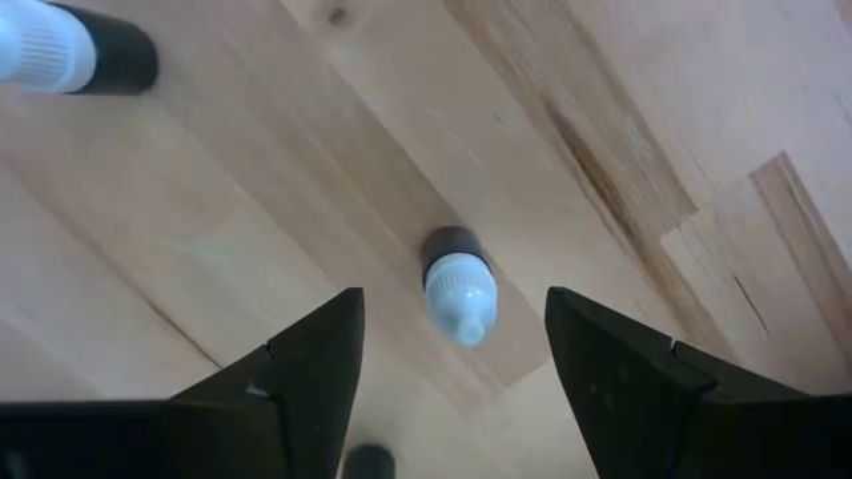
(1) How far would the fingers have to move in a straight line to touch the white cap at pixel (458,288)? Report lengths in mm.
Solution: Approx. 15 millimetres
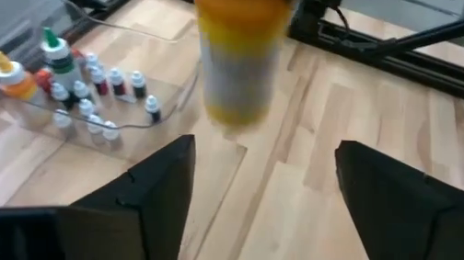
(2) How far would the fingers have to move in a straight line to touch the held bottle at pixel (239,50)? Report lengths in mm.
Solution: Approx. 38 millimetres
